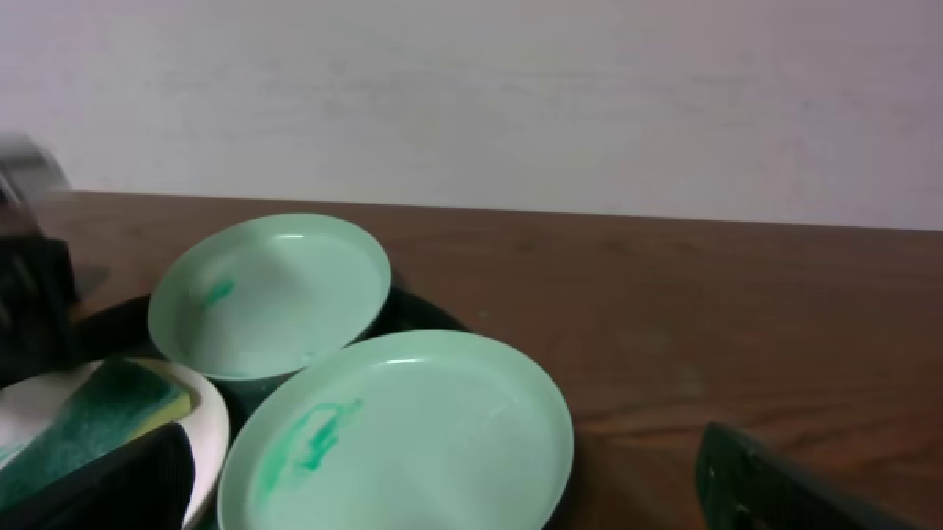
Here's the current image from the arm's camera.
What's the fingertip-to-target distance if the target is the sponge at (128, 400)?
Approx. 27.6 cm.

